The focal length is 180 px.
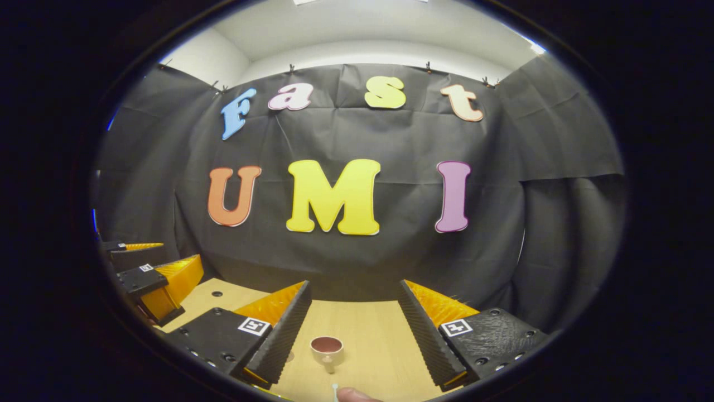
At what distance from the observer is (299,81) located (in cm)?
70.0

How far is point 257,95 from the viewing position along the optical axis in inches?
26.59

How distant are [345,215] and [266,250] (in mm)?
357

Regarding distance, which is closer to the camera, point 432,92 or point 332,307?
point 332,307

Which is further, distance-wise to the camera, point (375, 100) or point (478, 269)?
point (375, 100)

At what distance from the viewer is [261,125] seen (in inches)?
26.30

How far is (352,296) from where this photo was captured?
0.65 m

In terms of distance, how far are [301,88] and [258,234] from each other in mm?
813

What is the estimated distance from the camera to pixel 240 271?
2.033 ft

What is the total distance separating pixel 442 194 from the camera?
0.61 metres

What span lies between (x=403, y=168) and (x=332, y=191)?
275mm

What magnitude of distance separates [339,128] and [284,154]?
251 millimetres

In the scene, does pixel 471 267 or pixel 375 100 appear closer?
pixel 471 267

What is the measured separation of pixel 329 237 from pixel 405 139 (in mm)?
521

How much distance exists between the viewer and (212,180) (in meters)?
0.63

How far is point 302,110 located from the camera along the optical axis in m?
0.67

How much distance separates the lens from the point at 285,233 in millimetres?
633

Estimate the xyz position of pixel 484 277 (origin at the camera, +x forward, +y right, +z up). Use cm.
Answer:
(60.4, 57.1, -36.0)

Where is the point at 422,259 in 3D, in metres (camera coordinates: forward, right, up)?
(0.628, 0.245, -0.229)

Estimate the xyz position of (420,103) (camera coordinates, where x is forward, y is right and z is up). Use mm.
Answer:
(677, 292, 555)

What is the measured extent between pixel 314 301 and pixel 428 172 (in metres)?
0.74
